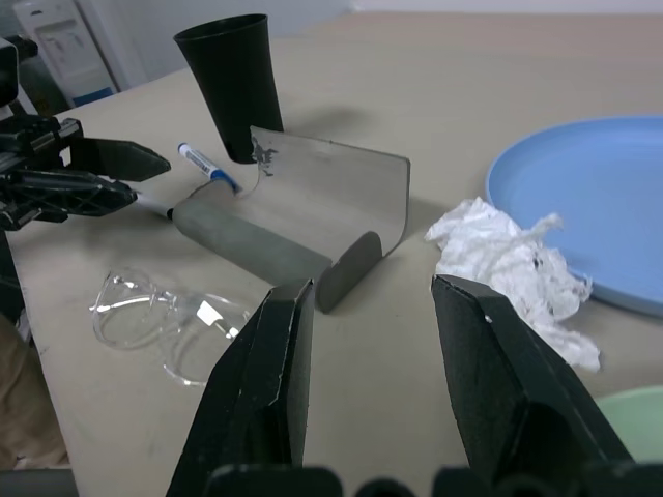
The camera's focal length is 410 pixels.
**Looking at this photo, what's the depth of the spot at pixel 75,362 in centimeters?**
It's about 21.9 centimetres away.

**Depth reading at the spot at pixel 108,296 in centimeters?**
The depth is 25.8 centimetres.

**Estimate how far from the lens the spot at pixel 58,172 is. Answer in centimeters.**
Roughly 24.1 centimetres from the viewpoint.

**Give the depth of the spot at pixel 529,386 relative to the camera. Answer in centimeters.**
Somewhere near 6.1 centimetres.

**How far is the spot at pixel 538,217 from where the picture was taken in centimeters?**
Its depth is about 24.1 centimetres.

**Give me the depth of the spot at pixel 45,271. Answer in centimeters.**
About 29.1 centimetres from the camera.

